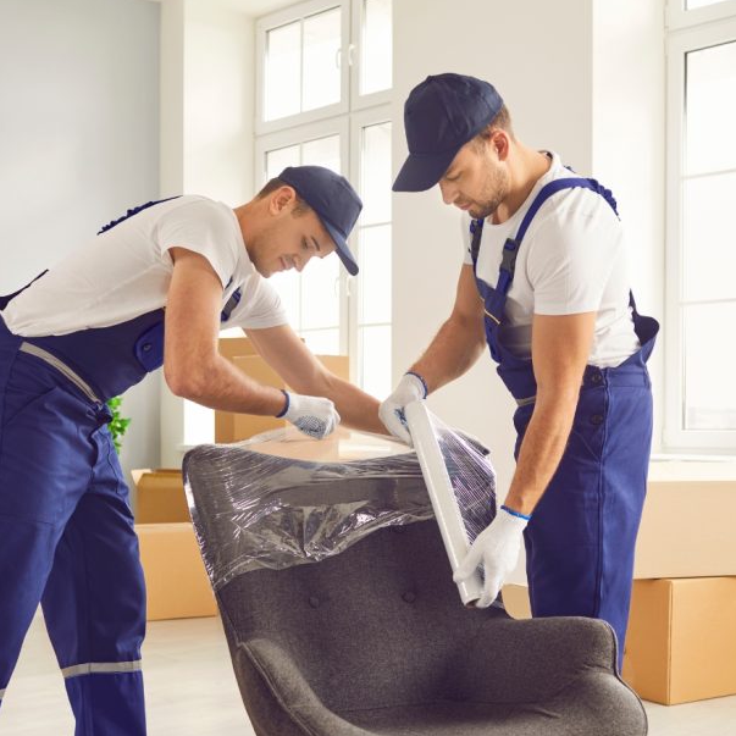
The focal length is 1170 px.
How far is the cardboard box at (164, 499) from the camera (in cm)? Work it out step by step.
Edges: (133, 497), (185, 497)
True size ≈ 21.7 cm
Size in the image = 185 − 133 = 52 px
Distance from the camera = focal length × true size / size in the image = 1170 × 21.7 / 52 = 488.2 cm
